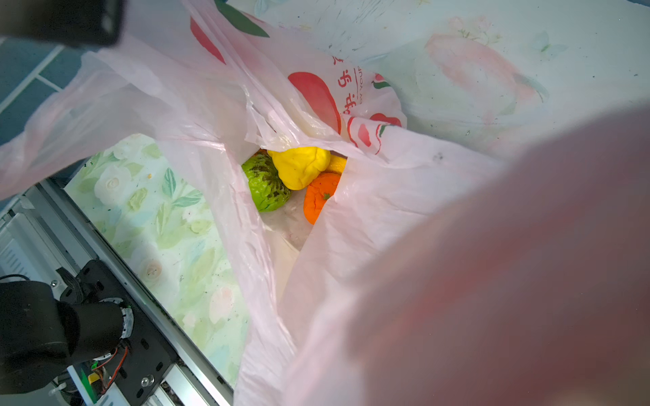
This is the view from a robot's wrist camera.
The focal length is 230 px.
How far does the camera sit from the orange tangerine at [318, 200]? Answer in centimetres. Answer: 27
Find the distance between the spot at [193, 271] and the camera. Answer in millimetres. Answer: 319
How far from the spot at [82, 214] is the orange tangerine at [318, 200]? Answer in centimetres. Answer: 42
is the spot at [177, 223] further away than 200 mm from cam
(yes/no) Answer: yes
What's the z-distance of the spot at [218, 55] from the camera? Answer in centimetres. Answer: 12
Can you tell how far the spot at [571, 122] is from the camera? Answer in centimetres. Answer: 29
